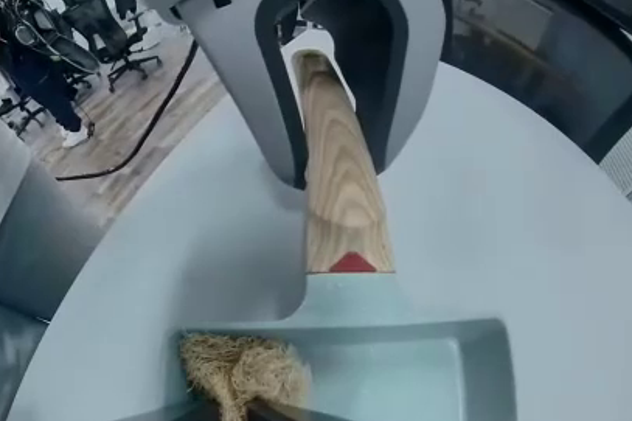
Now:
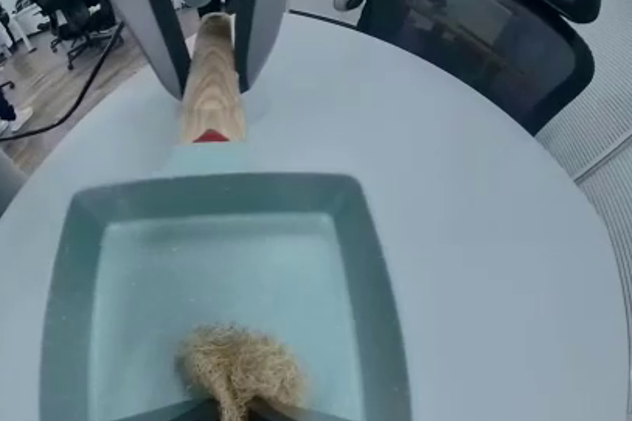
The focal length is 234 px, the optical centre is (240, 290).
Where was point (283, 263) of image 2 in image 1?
[404, 382]
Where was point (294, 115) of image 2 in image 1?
[398, 184]
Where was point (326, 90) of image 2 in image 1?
[422, 146]
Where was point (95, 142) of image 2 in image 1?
[173, 207]
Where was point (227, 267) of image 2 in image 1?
[349, 389]
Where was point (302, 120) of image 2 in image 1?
[407, 190]
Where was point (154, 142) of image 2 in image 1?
[247, 215]
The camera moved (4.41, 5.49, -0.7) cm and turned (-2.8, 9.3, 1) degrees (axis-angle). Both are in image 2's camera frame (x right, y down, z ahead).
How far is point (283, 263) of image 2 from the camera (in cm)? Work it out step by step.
Same point in image 1: (404, 382)
Lens distortion: too large to triangulate
Estimated depth ≈ 12.3 cm
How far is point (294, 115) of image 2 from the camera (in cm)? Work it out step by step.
Same point in image 1: (398, 184)
Lens distortion: too large to triangulate
Estimated depth ≈ 16.0 cm
